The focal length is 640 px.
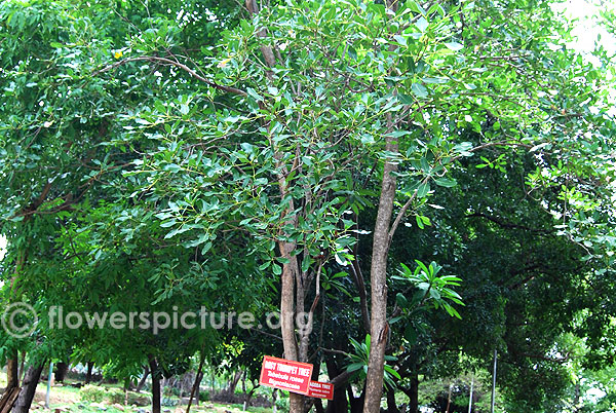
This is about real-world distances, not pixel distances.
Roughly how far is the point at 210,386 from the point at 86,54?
106 ft

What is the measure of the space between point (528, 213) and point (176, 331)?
672 centimetres

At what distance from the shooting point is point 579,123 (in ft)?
19.2

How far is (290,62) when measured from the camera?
20.6ft

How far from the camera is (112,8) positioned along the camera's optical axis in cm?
768

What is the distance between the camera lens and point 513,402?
781 inches

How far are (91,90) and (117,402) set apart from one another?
66.2 feet

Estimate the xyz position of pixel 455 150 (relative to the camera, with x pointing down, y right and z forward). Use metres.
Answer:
(-0.44, 1.17, 5.12)

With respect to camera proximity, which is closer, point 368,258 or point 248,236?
point 248,236

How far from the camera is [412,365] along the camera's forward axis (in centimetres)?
1266

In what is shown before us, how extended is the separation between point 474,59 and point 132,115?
325cm

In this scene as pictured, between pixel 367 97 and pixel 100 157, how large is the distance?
403 cm

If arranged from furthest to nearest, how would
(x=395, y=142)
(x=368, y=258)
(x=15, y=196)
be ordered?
1. (x=368, y=258)
2. (x=15, y=196)
3. (x=395, y=142)

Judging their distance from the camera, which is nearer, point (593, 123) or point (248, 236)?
point (593, 123)

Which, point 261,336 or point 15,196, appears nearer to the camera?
point 15,196

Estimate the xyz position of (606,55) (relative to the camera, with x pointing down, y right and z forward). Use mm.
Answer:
(-1454, 2882, 6219)

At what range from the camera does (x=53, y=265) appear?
709cm

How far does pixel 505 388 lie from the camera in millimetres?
19969

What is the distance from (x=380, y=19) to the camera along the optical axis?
17.5ft

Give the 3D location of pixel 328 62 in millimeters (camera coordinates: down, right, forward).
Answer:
(-1335, 185, 5957)

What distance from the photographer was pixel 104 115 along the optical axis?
655 centimetres

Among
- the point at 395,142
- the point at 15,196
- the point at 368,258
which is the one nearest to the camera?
the point at 395,142

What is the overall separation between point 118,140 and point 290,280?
2.26m
